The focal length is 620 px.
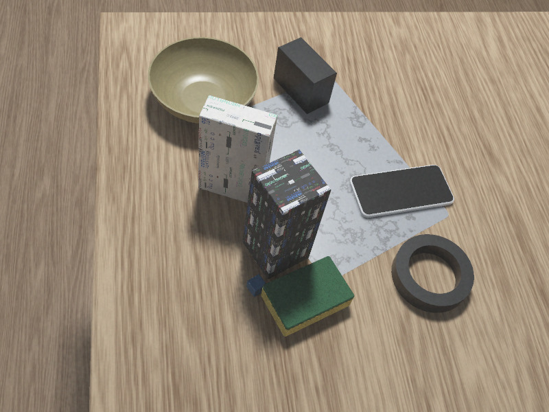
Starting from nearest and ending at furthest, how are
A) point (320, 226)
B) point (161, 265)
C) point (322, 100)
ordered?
point (161, 265) → point (320, 226) → point (322, 100)

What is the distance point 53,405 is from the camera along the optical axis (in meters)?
1.617

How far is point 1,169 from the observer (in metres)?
1.989

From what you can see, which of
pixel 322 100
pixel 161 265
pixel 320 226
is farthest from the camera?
pixel 322 100

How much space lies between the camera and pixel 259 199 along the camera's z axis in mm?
761

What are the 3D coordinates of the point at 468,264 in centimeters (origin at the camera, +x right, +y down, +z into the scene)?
(27.7, 8.3, 88.3)

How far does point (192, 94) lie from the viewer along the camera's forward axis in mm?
1025

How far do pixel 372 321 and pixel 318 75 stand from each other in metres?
0.395

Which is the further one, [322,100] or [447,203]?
[322,100]

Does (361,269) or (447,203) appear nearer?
(361,269)

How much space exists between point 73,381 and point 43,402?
0.292ft

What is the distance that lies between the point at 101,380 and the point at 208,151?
1.069ft

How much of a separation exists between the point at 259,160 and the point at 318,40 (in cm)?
40.1

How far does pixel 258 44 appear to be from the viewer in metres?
1.111

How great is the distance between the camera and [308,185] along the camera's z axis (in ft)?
2.426

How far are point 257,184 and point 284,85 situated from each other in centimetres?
35.4

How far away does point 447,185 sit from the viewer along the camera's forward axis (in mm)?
975

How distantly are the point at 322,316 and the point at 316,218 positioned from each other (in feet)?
0.457

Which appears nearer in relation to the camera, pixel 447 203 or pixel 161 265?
pixel 161 265

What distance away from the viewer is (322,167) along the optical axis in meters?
0.977

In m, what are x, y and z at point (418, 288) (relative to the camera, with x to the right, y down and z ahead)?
(0.199, 0.113, 0.853)

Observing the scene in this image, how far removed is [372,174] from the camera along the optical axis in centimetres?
97.1

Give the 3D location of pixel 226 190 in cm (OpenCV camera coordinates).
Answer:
(-7.2, -2.3, 91.4)
